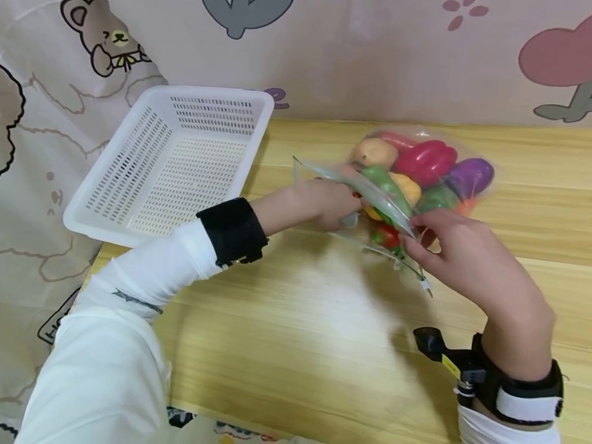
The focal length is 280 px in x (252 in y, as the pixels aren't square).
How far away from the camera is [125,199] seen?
1.614 feet

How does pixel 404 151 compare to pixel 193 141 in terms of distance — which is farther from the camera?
pixel 193 141

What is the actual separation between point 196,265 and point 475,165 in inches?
16.82

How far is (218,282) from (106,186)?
270 mm

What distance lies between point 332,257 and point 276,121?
1.131 feet

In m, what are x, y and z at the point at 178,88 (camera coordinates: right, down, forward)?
(-0.224, -0.285, 0.518)

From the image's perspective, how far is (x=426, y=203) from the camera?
42.1 cm

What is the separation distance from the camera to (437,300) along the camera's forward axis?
1.407 feet

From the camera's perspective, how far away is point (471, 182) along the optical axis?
428mm

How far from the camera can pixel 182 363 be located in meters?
0.401

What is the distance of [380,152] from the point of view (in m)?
0.461

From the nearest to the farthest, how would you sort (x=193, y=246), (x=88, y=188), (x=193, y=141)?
(x=193, y=246)
(x=88, y=188)
(x=193, y=141)

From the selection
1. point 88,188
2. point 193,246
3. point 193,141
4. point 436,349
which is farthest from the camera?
point 193,141

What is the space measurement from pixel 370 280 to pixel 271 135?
1.209 ft

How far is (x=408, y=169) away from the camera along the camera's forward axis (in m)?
0.462

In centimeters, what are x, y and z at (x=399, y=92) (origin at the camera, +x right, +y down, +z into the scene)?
(16.9, -23.9, 49.6)

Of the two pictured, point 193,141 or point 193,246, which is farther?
point 193,141

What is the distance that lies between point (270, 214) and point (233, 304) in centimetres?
22.7

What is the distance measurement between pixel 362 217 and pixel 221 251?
11.16 inches

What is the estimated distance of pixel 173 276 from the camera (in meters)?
0.252

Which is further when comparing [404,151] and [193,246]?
[404,151]

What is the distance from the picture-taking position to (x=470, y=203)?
17.02 inches

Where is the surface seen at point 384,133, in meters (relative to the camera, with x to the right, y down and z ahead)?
(0.156, -0.175, 0.530)
